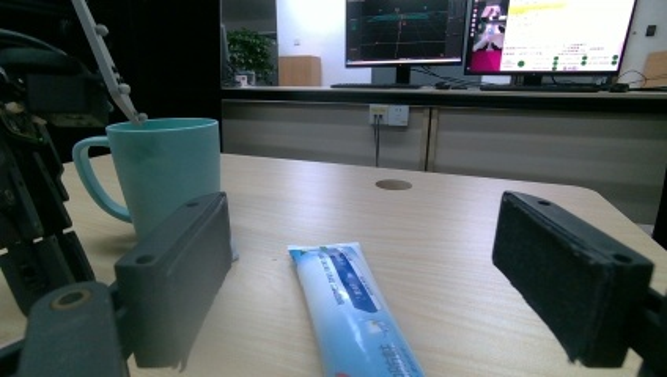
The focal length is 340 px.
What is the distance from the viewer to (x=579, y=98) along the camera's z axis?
1.057 m

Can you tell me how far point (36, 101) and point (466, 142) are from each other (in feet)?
4.652

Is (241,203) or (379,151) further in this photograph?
(379,151)

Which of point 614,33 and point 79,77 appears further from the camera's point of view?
point 614,33

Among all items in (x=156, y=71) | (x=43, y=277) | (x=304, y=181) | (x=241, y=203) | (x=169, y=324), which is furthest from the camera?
(x=156, y=71)

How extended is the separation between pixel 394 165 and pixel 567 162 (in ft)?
2.173

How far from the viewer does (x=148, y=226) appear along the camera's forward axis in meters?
0.280

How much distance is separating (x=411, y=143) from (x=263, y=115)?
720 mm

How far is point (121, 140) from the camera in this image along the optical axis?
25.3 centimetres

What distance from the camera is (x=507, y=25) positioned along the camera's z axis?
4.800ft

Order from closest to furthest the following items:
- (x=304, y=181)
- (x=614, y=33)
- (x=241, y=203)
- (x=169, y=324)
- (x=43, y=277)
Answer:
(x=169, y=324)
(x=43, y=277)
(x=241, y=203)
(x=304, y=181)
(x=614, y=33)

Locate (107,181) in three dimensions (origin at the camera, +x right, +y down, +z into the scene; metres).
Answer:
(-0.318, -0.009, 0.479)

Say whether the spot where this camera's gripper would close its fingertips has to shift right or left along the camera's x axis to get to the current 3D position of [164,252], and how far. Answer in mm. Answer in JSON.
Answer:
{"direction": "left", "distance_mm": 41}

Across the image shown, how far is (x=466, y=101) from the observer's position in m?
1.200

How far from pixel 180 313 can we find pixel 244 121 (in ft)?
5.671

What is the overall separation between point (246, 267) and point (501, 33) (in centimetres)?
163.7

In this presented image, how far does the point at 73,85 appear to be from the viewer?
0.178m

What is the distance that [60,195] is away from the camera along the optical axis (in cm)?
21.4

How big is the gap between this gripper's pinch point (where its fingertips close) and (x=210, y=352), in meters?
0.125

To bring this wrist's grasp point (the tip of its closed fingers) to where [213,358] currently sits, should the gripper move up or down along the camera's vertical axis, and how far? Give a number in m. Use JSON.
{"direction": "down", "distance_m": 0.080}

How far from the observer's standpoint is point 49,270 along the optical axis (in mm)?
173

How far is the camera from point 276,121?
5.407 feet

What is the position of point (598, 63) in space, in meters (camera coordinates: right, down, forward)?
(1.063, -0.498, 1.357)

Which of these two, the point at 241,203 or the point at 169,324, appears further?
the point at 241,203

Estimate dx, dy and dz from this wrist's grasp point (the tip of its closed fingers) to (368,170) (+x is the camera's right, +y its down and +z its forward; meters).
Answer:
(0.047, -0.034, 0.420)

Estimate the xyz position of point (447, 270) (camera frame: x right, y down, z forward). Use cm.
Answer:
(8.5, 6.2, 25.3)

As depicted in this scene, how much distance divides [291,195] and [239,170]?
0.508 ft
